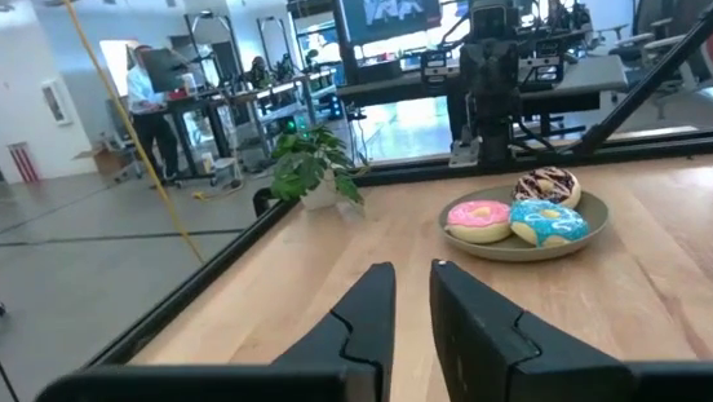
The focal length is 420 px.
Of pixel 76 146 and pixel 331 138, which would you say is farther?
pixel 76 146

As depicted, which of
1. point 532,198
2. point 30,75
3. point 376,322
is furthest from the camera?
point 30,75

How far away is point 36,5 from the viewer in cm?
458.4

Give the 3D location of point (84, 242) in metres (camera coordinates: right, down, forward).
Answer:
(-2.121, 0.323, 3.306)

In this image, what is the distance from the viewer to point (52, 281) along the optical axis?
2696mm

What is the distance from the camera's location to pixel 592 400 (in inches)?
1.61

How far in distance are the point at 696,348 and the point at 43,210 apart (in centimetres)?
492.1

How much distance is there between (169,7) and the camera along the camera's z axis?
15.578ft

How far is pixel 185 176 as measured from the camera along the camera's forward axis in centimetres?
424.9

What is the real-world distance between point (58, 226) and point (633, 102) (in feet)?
14.568

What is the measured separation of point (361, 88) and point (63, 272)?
102.28 inches

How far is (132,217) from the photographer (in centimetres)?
367.7

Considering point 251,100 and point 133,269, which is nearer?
point 133,269

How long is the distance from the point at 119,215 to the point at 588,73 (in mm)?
3857

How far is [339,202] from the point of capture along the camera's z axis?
28.63 inches

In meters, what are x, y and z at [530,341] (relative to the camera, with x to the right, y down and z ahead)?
(0.027, 0.022, 0.064)

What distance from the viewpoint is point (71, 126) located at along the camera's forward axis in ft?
16.117

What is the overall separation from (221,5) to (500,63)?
509.0 cm

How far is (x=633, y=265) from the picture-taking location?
0.395m

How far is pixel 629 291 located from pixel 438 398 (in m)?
0.204

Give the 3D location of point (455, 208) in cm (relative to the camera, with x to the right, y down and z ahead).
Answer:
(13.0, 1.0, 54.6)

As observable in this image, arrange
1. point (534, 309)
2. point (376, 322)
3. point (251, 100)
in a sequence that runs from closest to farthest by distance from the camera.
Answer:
point (376, 322) < point (534, 309) < point (251, 100)

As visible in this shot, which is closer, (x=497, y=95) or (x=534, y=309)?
(x=534, y=309)
